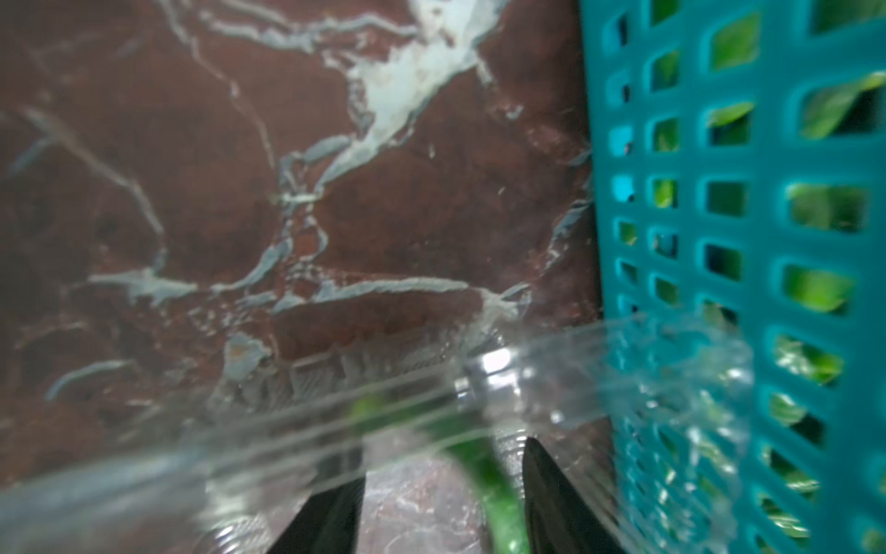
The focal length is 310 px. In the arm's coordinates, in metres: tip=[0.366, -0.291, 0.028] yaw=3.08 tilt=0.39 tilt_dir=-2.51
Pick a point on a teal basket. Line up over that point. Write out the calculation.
Teal basket: at (739, 99)
Where the gripper would land: (438, 441)
Error right in the image ≈ 0.044 m
Error up in the image ≈ 0.086 m
Image right, in the arm's axes = (cos(yaw), sin(yaw)) = (cos(3.08), sin(3.08)) = (-0.998, 0.062)
Image up, in the arm's axes = (-sin(yaw), cos(yaw)) = (-0.062, -0.998)
Move = error right × image right + error up × image up = 0.044 × (-0.998, 0.062) + 0.086 × (-0.062, -0.998) = (-0.049, -0.083) m
Goal = tip + move = (0.366, -0.291) + (-0.049, -0.083) = (0.317, -0.374) m
Distance to move = √((-0.049)² + (-0.083)²) = 0.096 m
Lined up before moving (within 0.02 m)? 0.096 ≥ 0.02, so no
